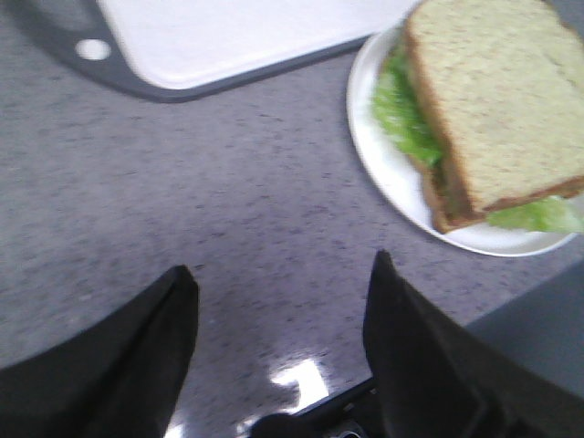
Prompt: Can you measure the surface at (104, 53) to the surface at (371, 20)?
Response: 19.1 cm

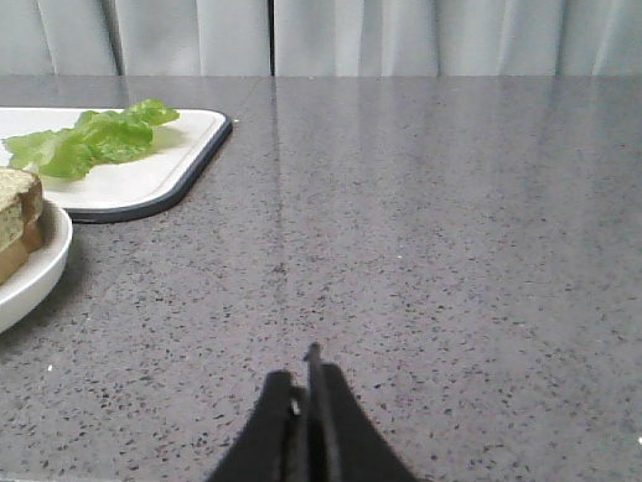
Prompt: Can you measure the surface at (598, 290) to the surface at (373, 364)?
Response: 12.8 cm

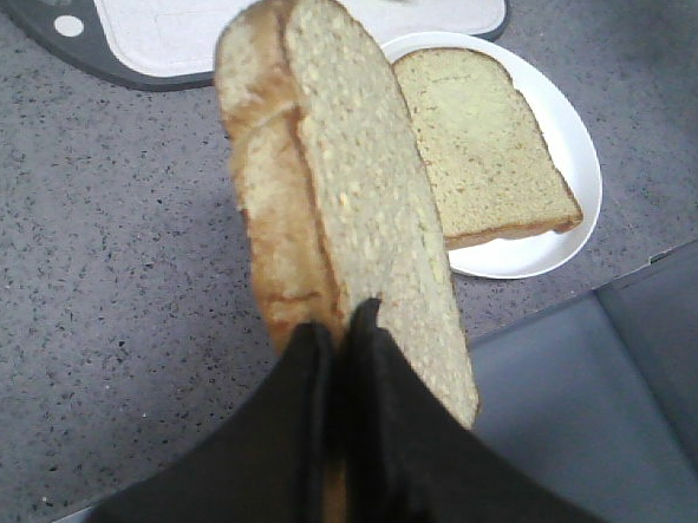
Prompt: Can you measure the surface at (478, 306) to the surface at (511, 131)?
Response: 12.1 cm

